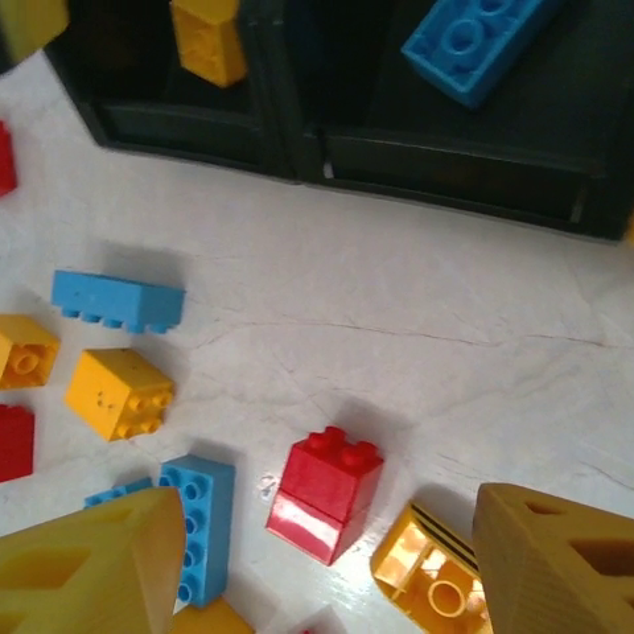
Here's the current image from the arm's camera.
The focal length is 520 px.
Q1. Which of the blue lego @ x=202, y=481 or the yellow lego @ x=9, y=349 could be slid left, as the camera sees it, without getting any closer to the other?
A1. the yellow lego

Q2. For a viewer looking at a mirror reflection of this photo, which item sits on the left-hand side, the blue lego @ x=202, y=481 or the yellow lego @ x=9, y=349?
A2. the blue lego

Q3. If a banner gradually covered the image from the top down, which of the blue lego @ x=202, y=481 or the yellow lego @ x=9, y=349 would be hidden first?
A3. the yellow lego

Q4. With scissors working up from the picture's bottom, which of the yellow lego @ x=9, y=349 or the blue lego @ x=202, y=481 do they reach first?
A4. the blue lego

